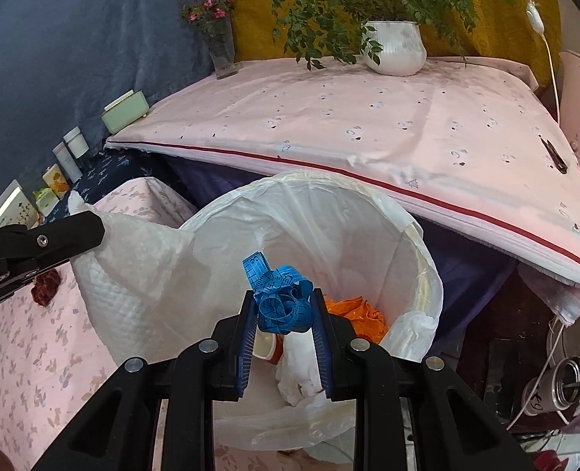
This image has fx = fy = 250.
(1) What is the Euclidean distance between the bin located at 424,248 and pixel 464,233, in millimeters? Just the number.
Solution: 55
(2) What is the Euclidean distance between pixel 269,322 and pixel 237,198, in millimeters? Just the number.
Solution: 192
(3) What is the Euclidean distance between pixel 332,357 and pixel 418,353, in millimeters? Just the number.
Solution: 80
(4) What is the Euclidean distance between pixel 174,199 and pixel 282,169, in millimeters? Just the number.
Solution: 326
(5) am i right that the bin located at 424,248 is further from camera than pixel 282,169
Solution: nope
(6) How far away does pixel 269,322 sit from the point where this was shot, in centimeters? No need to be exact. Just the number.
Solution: 11
